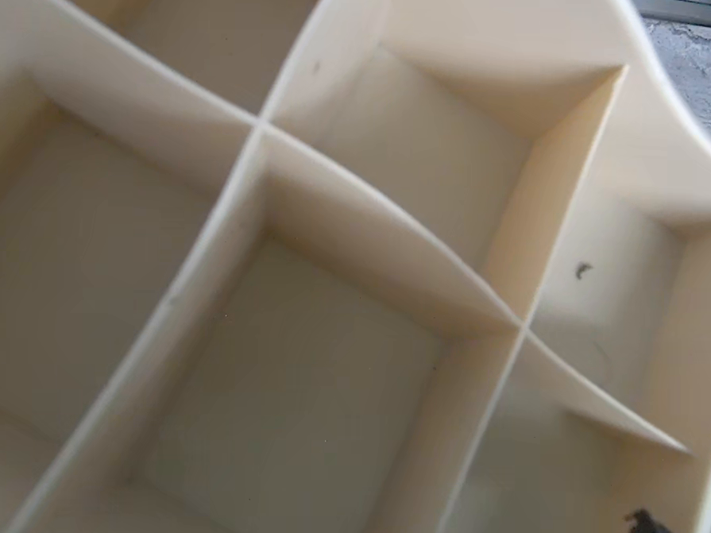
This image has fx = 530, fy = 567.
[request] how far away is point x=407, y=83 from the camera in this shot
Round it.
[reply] about 0.16 m
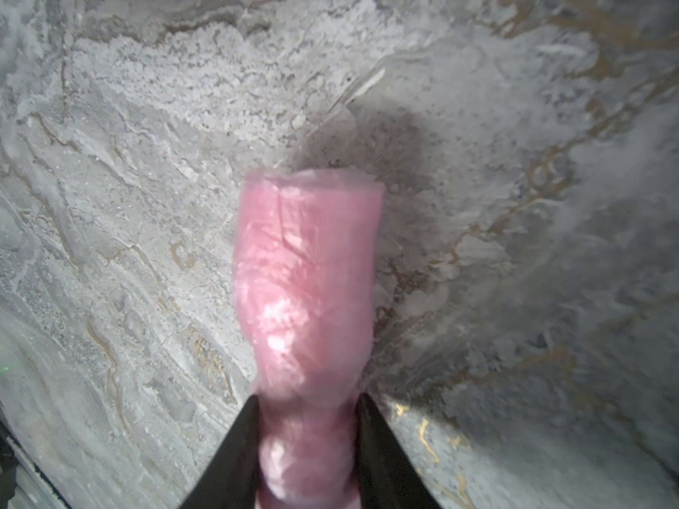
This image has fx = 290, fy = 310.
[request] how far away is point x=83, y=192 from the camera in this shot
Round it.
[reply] about 0.14 m
